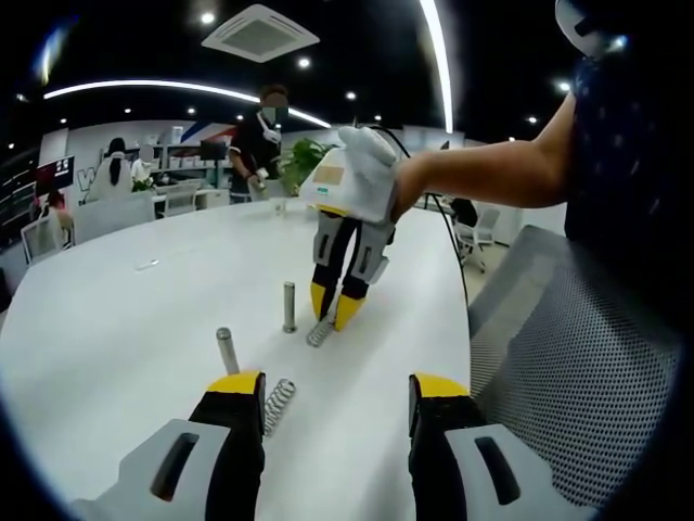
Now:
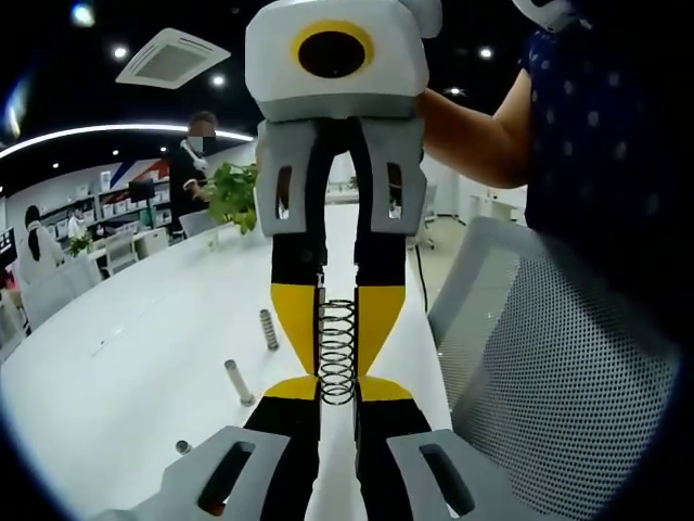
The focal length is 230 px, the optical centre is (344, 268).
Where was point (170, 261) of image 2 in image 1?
[233, 215]
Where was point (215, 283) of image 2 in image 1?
[276, 240]
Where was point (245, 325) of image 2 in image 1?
[301, 275]
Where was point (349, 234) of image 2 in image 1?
[409, 231]
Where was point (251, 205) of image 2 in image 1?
hidden
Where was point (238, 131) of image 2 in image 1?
[316, 115]
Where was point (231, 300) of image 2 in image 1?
[290, 255]
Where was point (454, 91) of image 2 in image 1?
[532, 119]
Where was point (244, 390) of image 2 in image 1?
[291, 317]
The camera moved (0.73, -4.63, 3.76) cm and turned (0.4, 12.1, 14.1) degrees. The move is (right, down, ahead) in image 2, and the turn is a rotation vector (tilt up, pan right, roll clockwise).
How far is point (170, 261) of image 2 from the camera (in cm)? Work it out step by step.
Same point in image 1: (233, 215)
Lens distortion: too large to triangulate
Estimated depth ~ 72.1 cm
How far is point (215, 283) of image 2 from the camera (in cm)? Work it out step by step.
Same point in image 1: (276, 240)
Lens distortion: too large to triangulate
Estimated depth ~ 49.3 cm
